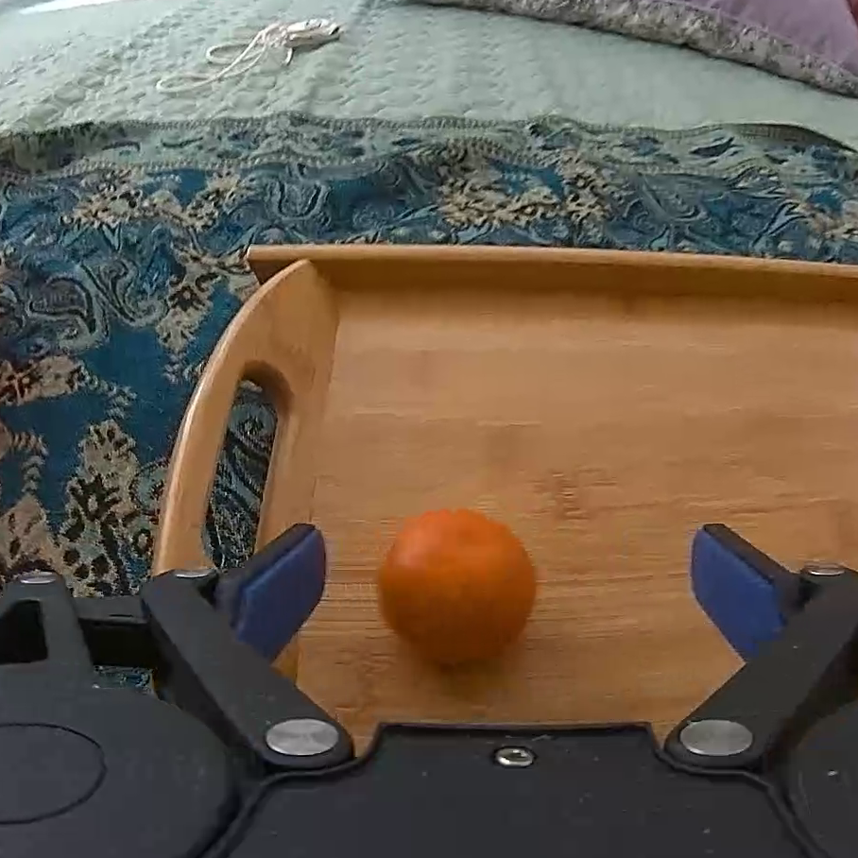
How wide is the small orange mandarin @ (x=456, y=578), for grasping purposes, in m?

Roughly 0.039 m

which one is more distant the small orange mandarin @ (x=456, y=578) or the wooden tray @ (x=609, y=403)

The wooden tray

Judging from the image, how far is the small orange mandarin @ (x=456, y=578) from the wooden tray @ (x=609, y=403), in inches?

Roughly 4.5 in

